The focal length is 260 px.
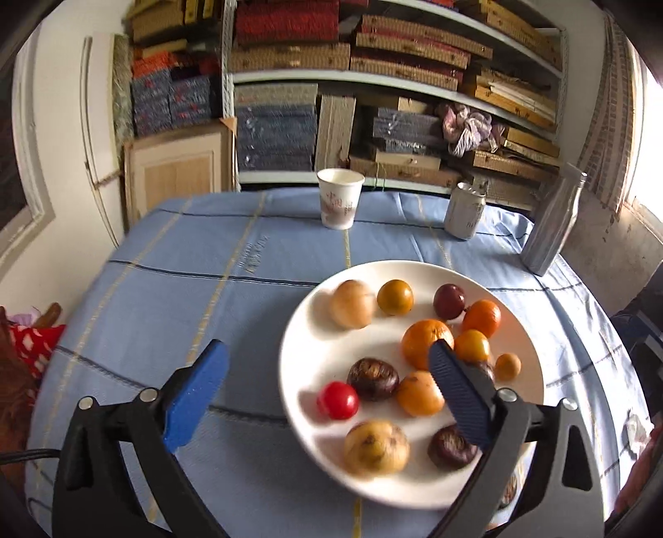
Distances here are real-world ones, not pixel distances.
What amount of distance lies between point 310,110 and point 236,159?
16.71 inches

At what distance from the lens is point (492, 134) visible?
3.174ft

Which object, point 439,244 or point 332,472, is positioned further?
point 439,244

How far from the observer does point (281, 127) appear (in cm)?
104.8

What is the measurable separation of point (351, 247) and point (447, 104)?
119.3 centimetres

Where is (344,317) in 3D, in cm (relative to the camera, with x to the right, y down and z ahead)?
(1.6, 4.0, 22.9)

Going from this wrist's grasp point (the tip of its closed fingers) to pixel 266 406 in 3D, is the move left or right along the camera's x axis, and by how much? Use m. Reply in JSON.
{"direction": "left", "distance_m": 0.051}

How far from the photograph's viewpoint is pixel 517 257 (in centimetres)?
38.9

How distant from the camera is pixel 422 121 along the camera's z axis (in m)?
1.03

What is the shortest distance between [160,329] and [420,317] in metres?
0.29

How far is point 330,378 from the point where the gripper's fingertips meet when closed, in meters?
0.09

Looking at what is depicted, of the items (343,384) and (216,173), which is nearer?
(343,384)

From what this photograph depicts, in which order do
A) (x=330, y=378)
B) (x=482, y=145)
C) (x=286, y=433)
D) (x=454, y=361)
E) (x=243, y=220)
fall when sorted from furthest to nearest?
1. (x=482, y=145)
2. (x=243, y=220)
3. (x=330, y=378)
4. (x=286, y=433)
5. (x=454, y=361)

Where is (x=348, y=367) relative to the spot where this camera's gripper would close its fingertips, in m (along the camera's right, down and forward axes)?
(0.019, 0.049, 0.084)

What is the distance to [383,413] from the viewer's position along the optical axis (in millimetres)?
180

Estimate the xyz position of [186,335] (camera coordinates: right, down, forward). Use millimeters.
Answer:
(-148, 66, 232)

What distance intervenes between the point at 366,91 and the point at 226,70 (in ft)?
2.26

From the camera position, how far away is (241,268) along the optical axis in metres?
0.32

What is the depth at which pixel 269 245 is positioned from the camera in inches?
14.32

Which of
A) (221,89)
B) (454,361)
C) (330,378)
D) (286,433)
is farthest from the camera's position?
(221,89)

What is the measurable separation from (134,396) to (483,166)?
56.30 inches

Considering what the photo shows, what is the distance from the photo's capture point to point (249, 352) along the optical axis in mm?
227

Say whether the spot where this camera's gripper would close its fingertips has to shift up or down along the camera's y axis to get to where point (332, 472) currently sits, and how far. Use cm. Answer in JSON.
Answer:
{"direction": "down", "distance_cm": 8.9}

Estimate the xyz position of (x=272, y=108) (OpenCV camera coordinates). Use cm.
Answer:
(-25.7, -76.6, 98.6)

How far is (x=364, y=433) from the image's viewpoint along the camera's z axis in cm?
13.2

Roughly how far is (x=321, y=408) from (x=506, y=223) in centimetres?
56.3

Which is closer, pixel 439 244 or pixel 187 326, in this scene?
pixel 187 326
